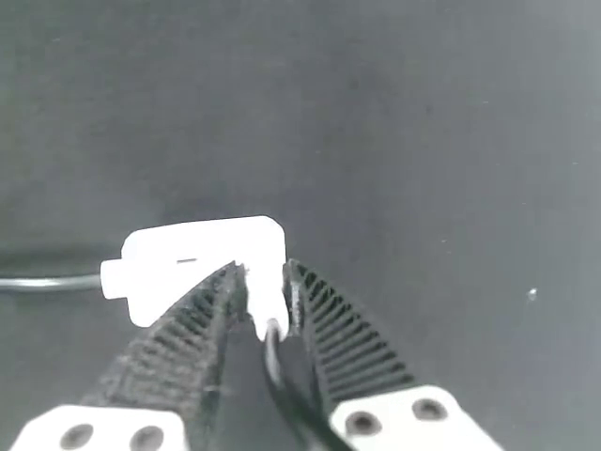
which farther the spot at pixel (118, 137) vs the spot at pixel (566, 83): The spot at pixel (566, 83).
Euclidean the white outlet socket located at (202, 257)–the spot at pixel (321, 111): 93 mm.
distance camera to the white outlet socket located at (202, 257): 137 mm.
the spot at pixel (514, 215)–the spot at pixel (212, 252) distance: 190 mm.
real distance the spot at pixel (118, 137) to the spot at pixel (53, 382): 87 mm.
